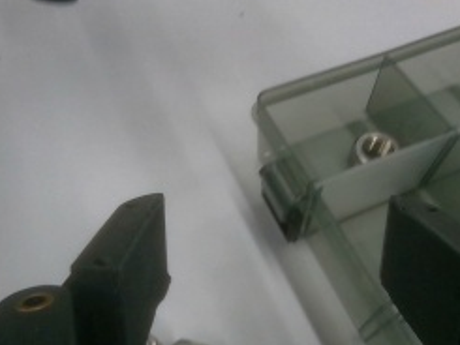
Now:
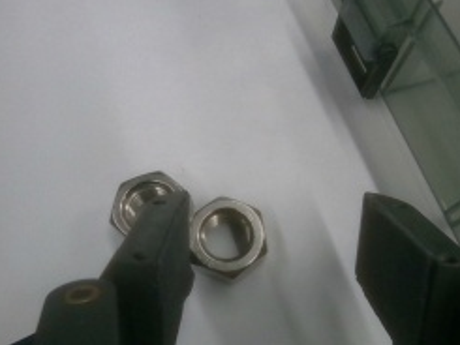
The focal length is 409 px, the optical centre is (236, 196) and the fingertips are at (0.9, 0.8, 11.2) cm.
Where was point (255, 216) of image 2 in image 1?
out of view
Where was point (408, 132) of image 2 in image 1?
[323, 268]
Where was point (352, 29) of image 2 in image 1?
[270, 198]
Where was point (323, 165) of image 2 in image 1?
[263, 300]
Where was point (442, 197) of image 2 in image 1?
[355, 318]
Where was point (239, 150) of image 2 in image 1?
[195, 296]
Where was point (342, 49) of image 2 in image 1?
[269, 205]
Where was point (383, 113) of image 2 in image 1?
[306, 251]
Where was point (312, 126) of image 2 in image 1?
[252, 268]
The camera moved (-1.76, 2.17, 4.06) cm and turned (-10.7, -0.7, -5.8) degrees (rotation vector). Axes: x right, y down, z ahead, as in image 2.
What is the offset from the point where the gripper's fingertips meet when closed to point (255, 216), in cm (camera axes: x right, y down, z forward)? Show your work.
Same point in image 1: out of view, so can't triangulate
Estimated depth ≈ 11.2 cm
Right of the camera = (x - centre x) · depth / focal length = (255 - 236) · 11.2 / 409 = 0.5 cm
Down from the camera = (y - centre y) · depth / focal length = (216 - 196) · 11.2 / 409 = 0.5 cm
Offset = (right, down, depth) - fingertips = (0.5, 0.5, 11.2) - (0.9, 0.8, 11.2) = (-0.4, -0.3, 0.0) cm
Would the fingertips close on that exact spot? yes
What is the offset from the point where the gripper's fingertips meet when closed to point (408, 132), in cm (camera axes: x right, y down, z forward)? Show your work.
Same point in image 1: (323, 268)
Lens distortion: small
Without the rotation = (323, 268) rotated by (10.7, 0.7, 5.8) degrees = (323, 200)
Parallax in x = 323 - 408 = -85 px
Pixels from centre = 323 - 236 = 87 px
Depth = (focal length · move right - pixels from centre · move ahead) / parallax = (409 · (-1.76) - 87 · 4.06) / (-85) = (-719.84 - 353.22) / (-85) = -1073.06 / (-85) = 12.6 cm
Right of the camera = (x - centre x) · depth / focal length = (408 - 236) · 12.6 / 409 = 5.3 cm
Down from the camera = (y - centre y) · depth / focal length = (132 - 196) · 12.6 / 409 = -2.0 cm
Offset = (right, down, depth) - fingertips = (5.3, -2.0, 12.6) - (0.9, 0.8, 11.2) = (4.4, -2.8, 1.4) cm
Would the fingertips close on that exact spot? no
